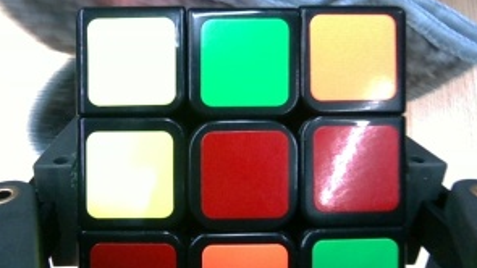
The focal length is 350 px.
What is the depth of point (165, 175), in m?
0.07
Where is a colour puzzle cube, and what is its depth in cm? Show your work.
Location: (241, 100)
Edge pixels: (78, 167), (405, 167)
Span in pixels = 405 − 78 = 327 px
Actual span ≈ 6.9 cm
Depth = focal length × actual span ÷ span in pixels = 350 × 6.9 ÷ 327 = 7.4 cm
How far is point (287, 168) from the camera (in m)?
0.07
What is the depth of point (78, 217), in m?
0.08
